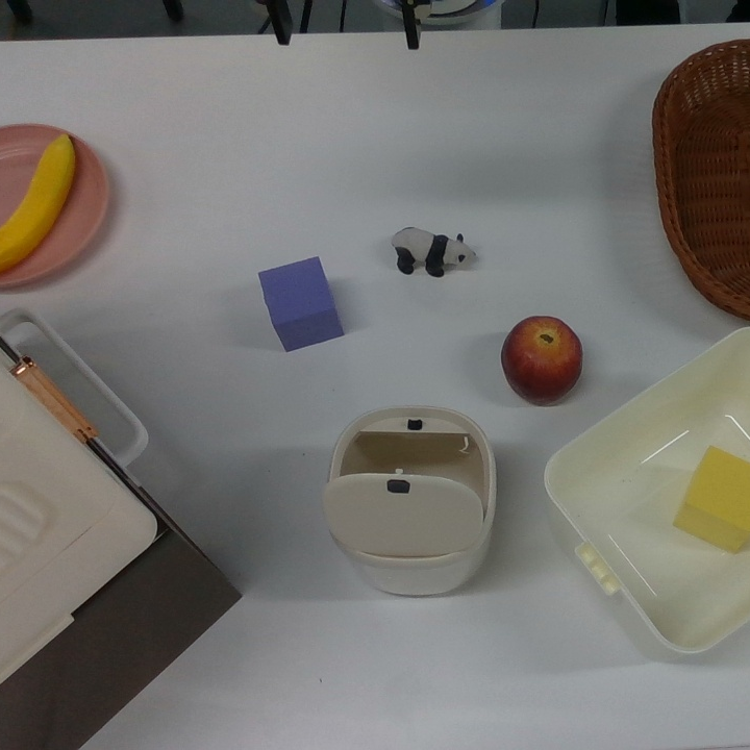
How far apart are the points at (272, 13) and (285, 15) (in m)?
0.015
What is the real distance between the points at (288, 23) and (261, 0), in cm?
3.4
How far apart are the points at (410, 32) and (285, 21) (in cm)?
8.9
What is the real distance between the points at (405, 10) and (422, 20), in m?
0.020
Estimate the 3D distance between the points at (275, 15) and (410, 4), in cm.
9.6
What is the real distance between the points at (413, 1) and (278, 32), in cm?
10.4
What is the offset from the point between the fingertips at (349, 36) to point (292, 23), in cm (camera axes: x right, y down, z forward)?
-4.1, -1.0, 0.1
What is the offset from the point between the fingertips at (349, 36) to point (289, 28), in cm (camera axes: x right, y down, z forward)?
-4.2, -0.4, -0.6
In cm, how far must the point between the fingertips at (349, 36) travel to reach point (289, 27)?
4.2
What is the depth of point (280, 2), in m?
0.638
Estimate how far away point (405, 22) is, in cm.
63.4
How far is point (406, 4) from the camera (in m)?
0.619
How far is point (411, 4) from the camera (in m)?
0.619
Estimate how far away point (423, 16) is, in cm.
64.3
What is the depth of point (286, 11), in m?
0.653
